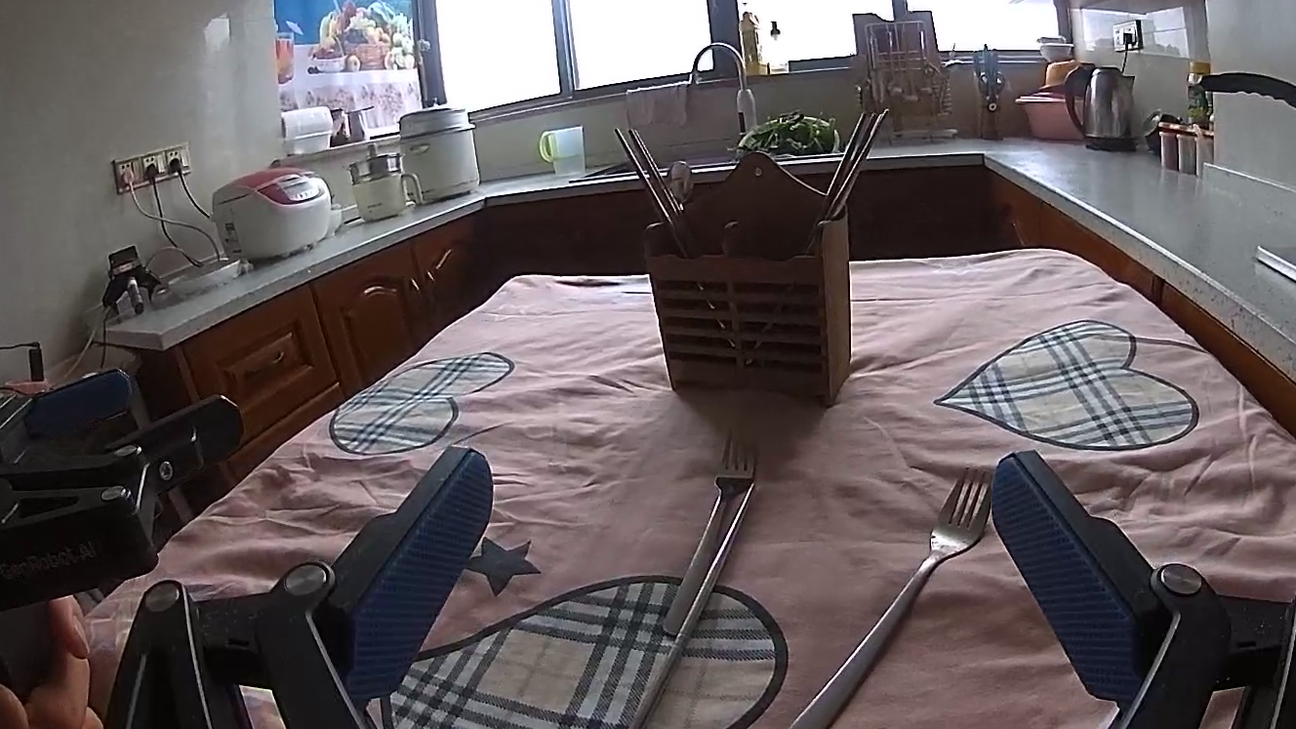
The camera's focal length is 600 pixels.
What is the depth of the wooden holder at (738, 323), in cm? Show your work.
Actual size ≈ 15.3 cm
Edges: (658, 318), (849, 309)
Size in pixels = √((849 − 658)² + (318 − 309)²) = 191 px
Distance from the camera = focal length × actual size ÷ size in pixels = 600 × 15.3 ÷ 191 = 48.1 cm
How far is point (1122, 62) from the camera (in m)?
1.485
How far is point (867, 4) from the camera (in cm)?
203.7
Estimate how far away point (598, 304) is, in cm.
72.4
